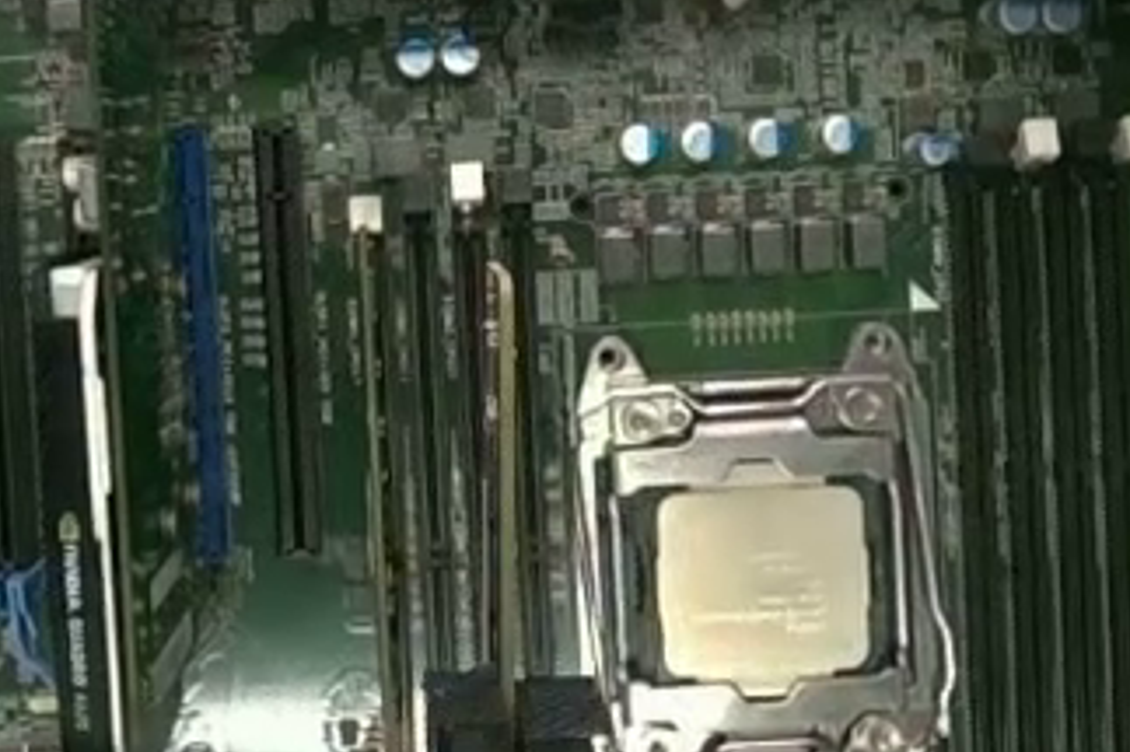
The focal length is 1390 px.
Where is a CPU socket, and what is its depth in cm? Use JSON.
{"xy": [757, 561], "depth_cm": 28.6}
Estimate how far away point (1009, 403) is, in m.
0.291
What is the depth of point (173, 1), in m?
0.286
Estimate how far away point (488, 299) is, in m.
0.291
